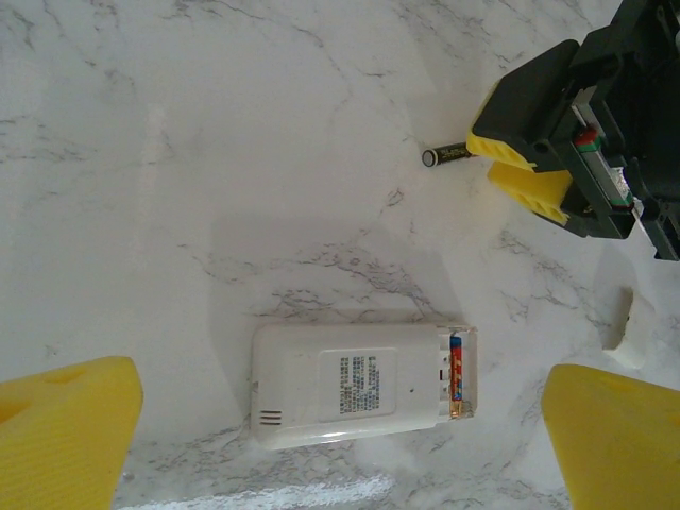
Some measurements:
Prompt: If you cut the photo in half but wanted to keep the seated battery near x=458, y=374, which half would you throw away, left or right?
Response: Left

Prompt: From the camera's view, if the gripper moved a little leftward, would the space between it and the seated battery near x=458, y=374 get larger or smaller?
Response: Larger

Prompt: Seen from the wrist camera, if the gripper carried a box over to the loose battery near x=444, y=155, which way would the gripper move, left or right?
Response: Right

